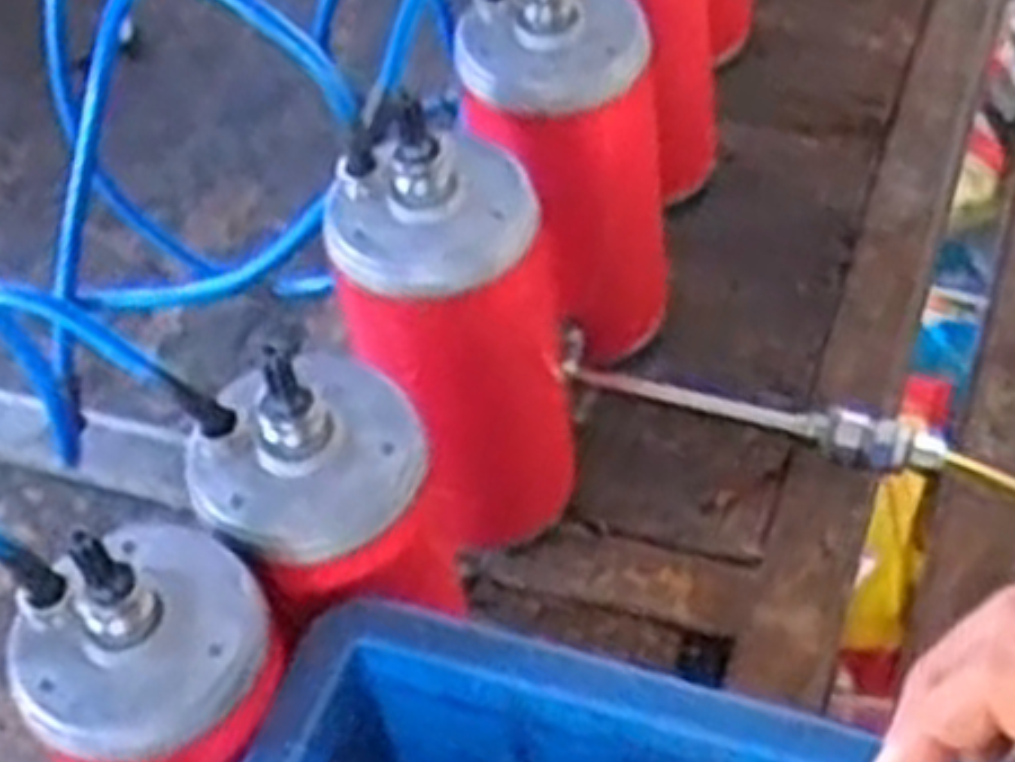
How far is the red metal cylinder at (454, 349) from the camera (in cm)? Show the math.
Endpoints: (400, 99), (508, 547)
Physical size ≈ 17.7 cm
Size in the image = √((508 - 400)² + (547 - 99)²) = 461 px
Focal length ≈ 1740 px
Depth = focal length · physical size / size in the image = 1740 · 17.7 / 461 = 66.8 cm
